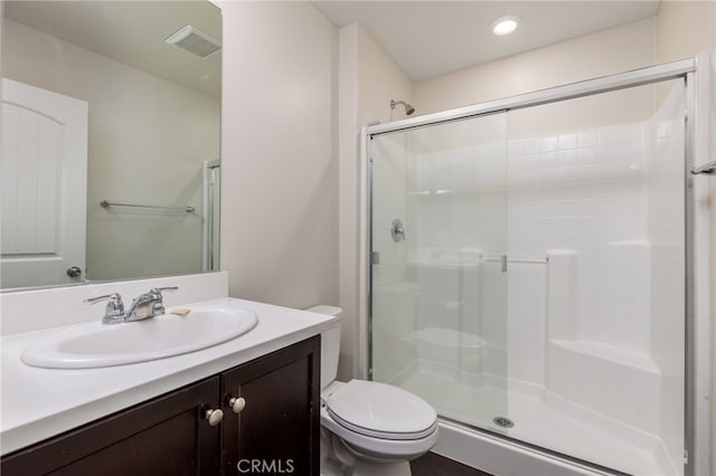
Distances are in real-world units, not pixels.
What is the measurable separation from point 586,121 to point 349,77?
1529 millimetres

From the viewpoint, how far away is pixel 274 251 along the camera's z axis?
1561 millimetres

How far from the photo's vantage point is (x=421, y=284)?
7.41 feet

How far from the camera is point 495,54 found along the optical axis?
2.25m

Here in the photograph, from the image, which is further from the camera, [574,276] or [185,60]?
[574,276]

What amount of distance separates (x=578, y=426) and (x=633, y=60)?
2.14m

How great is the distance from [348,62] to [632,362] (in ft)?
7.73

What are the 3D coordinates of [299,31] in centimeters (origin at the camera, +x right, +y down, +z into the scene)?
(-31, -109, 172)

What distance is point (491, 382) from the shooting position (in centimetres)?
193

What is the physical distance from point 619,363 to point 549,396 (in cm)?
45

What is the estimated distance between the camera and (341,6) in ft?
5.91

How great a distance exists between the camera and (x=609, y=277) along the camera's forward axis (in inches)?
78.2

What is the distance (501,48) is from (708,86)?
1306 millimetres

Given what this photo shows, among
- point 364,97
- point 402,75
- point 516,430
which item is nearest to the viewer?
point 516,430

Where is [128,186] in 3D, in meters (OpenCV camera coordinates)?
(-0.78, -0.18, 1.10)

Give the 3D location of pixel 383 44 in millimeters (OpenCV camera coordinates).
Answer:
(167, -1287, 2150)

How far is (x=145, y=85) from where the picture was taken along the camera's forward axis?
45.4 inches

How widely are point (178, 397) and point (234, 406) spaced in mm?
136

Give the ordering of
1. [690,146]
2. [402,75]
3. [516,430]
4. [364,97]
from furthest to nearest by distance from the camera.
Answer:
1. [402,75]
2. [364,97]
3. [516,430]
4. [690,146]

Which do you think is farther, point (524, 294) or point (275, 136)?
point (524, 294)

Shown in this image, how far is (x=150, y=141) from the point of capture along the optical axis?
117cm

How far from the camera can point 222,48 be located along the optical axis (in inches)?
52.4

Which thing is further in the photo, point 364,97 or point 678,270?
point 364,97
